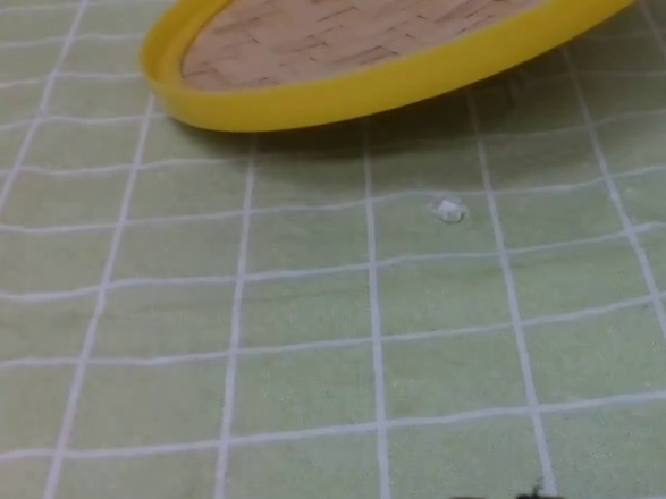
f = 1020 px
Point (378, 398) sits thirty-two centimetres from the camera.
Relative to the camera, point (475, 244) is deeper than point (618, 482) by nine centimetres.
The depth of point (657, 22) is forty-nine centimetres.
